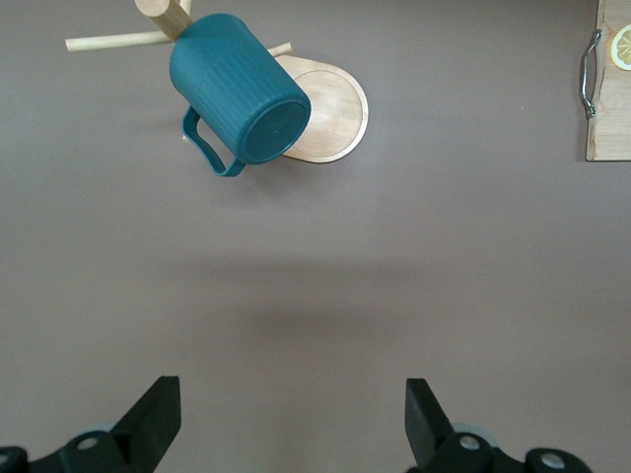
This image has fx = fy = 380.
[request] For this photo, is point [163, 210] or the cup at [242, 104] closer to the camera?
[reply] the cup at [242, 104]
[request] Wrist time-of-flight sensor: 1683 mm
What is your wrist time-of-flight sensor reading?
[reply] My wrist time-of-flight sensor reads 1683 mm.
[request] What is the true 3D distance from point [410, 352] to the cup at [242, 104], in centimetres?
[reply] approximately 46.9cm
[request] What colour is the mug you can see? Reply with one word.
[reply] Teal
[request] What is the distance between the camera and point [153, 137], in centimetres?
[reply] approximately 55.8cm
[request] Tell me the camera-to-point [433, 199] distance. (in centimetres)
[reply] approximately 56.8cm
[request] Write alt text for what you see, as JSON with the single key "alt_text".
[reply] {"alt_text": "A ribbed mug hanging on a wooden stand, with part of a wooden board with a metal handle at the right edge, on a plain surface."}
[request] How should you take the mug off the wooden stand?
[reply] Grip it gently and slide it off the peg.
